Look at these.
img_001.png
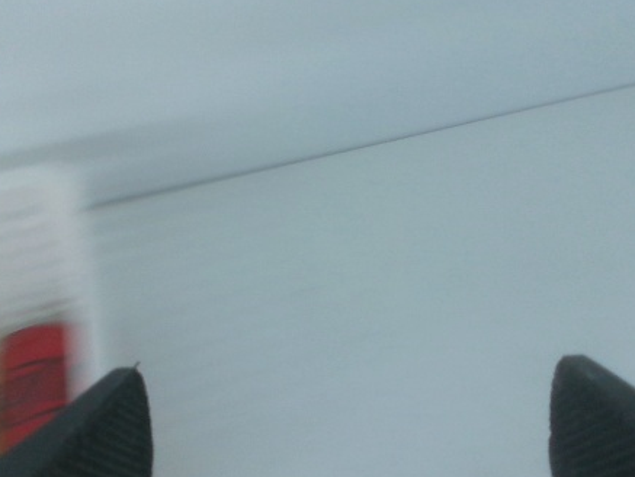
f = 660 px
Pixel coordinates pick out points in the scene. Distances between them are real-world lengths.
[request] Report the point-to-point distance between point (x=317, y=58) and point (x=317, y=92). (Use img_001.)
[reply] Somewhere around 0.033 m.
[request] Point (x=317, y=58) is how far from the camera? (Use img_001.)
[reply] Approximately 0.465 m.
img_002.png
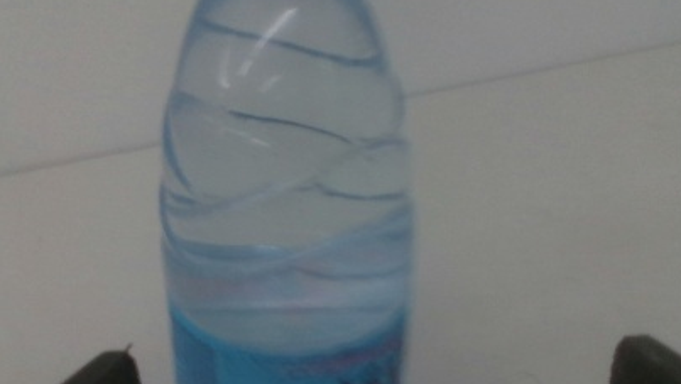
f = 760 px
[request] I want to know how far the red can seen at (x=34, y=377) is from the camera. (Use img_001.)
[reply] Maybe 0.412 m.
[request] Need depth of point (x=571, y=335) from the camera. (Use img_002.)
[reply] Point (x=571, y=335) sits about 0.277 m away.
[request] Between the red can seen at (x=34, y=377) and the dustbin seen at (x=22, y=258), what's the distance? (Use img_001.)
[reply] Somewhere around 0.074 m.
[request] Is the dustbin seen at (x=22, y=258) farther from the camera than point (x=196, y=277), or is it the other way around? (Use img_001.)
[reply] Probably point (x=196, y=277).
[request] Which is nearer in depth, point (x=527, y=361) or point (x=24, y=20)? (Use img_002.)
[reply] The nearer one is point (x=527, y=361).
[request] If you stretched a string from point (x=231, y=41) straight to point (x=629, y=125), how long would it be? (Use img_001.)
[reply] I get 0.359 m.
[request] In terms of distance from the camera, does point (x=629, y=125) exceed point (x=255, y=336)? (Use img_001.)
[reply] Yes.
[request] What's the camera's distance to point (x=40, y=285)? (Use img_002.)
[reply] I'd say 0.293 m.
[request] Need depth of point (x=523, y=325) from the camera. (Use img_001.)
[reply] The camera is 0.471 m from point (x=523, y=325).
